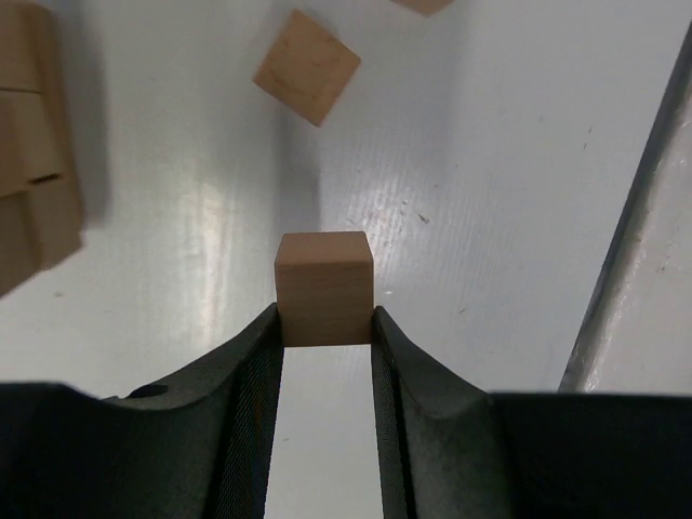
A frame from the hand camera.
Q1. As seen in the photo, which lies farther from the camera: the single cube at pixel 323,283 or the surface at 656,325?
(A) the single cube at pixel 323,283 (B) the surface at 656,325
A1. (B) the surface at 656,325

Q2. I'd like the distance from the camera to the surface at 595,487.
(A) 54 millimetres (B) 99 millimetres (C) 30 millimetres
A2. (C) 30 millimetres

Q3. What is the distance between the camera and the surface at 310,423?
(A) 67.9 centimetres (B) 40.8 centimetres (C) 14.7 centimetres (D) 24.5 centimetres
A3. (D) 24.5 centimetres

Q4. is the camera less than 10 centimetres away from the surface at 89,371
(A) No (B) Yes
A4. (A) No

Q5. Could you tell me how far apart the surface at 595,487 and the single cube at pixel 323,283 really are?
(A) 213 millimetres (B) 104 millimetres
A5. (B) 104 millimetres

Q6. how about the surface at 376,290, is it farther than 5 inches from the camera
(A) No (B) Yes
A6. (B) Yes

